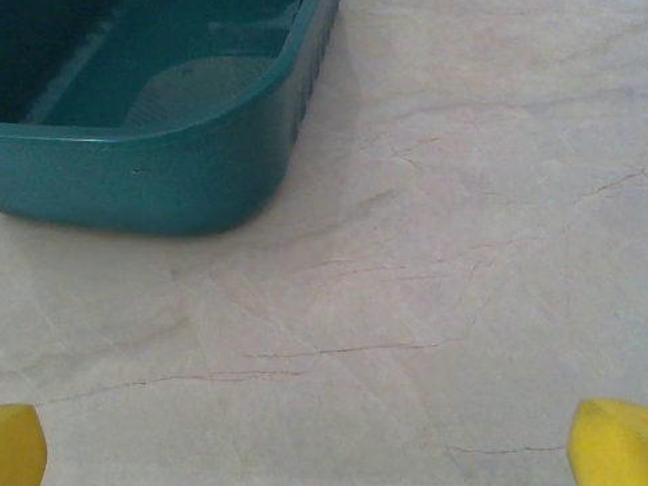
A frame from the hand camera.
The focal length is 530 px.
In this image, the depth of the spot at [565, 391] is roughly 16.4 cm.
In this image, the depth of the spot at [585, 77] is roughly 25.9 cm.
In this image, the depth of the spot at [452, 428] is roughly 15.8 cm.
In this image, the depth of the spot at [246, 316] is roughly 18.6 cm.
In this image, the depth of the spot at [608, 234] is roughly 20.0 cm.
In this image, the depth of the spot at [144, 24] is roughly 31.2 cm.
